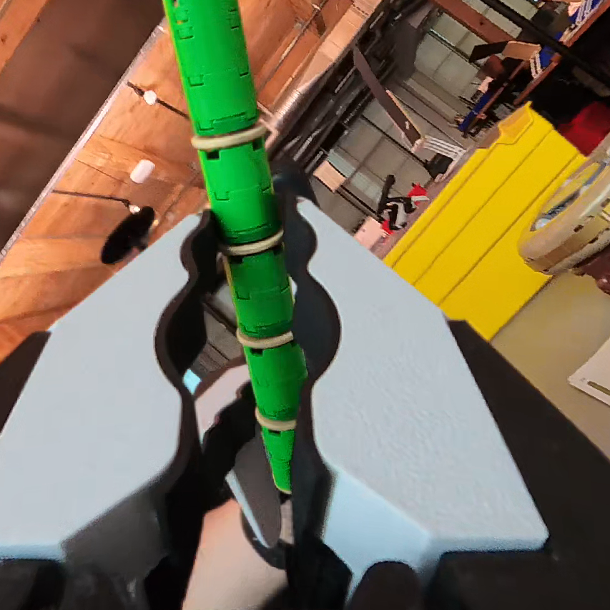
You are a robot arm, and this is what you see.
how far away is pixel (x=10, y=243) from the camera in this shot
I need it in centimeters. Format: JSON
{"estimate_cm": 350.1}
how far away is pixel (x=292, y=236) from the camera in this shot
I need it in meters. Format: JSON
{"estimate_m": 0.122}
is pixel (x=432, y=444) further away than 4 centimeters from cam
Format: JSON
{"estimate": true}
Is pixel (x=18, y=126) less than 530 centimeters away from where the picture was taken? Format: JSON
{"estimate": true}
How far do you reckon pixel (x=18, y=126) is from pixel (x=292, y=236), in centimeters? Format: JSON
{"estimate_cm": 358.0}
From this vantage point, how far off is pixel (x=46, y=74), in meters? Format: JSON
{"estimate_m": 3.053}
